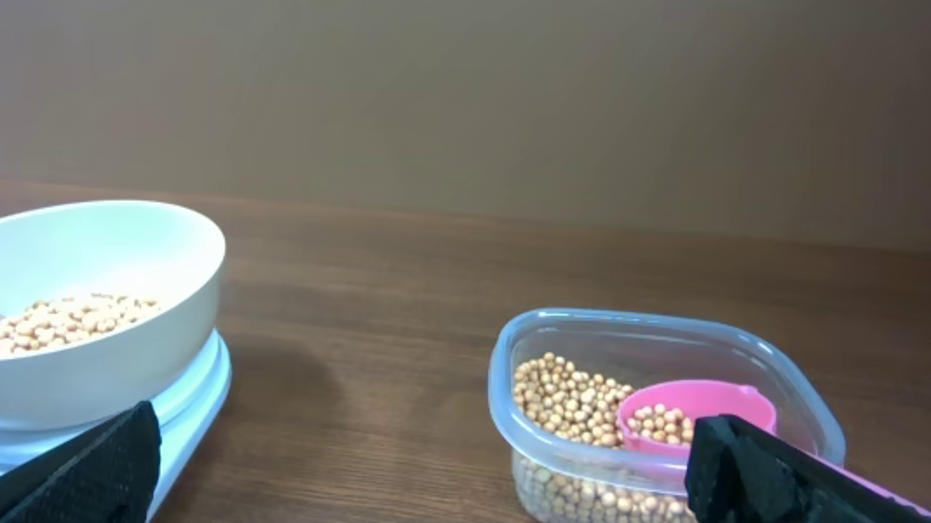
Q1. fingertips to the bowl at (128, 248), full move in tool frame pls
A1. Left by 207 mm / down by 96 mm / forward by 267 mm

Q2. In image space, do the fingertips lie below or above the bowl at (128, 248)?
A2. Below

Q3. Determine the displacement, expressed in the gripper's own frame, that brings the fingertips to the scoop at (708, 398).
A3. Right by 150 mm / down by 139 mm / forward by 172 mm

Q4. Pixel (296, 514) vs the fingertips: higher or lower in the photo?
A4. Lower

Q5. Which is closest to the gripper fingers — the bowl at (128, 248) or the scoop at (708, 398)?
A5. The scoop

